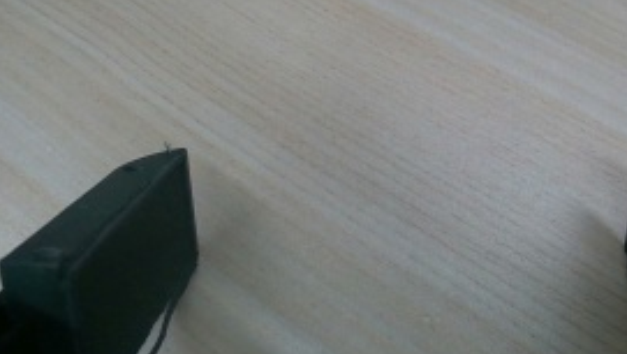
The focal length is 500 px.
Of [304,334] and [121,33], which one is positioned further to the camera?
[121,33]

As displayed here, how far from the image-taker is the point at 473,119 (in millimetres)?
110

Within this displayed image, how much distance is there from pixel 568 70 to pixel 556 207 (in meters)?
0.036

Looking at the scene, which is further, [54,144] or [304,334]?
[54,144]

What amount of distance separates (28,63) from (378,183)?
0.298 feet

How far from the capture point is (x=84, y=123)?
0.120 metres

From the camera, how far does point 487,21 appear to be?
0.121m

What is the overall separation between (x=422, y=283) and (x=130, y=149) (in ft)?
0.229

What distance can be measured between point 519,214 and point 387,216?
0.027 meters

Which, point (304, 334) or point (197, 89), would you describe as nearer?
point (304, 334)

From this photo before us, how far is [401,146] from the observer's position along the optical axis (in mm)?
110

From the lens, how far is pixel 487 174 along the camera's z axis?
105mm

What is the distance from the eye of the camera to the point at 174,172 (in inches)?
3.24

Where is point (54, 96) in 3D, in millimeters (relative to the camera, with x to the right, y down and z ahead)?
(-61, -19, 124)

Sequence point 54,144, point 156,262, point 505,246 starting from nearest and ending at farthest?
point 156,262 < point 505,246 < point 54,144

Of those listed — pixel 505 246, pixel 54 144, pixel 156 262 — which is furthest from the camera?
pixel 54 144

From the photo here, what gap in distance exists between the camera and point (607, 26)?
117mm

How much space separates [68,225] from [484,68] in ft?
0.303

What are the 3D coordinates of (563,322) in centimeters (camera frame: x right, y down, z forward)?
(4.7, 2.7, 9.2)

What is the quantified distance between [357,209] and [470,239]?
0.94 inches

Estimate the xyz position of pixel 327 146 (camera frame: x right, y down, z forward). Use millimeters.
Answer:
(3, -7, 112)

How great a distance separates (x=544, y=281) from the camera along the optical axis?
95 millimetres

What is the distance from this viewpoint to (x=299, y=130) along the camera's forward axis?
11.4 centimetres
